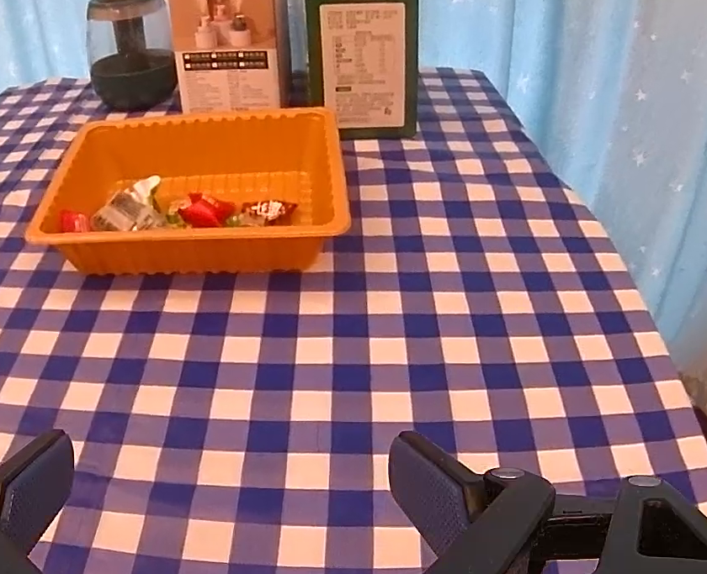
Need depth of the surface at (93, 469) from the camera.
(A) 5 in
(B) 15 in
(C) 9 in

B

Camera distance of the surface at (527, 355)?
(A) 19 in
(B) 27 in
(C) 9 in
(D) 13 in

A

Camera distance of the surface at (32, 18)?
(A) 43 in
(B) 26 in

A

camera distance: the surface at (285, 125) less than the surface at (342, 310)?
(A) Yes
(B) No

B

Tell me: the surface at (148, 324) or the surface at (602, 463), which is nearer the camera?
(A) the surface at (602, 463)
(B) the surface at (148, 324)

A

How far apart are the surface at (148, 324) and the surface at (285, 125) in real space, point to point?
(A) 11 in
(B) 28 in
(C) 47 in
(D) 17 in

A

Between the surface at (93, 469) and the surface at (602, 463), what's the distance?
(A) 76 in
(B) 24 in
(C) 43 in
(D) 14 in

D

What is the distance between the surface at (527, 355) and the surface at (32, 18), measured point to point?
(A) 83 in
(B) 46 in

B

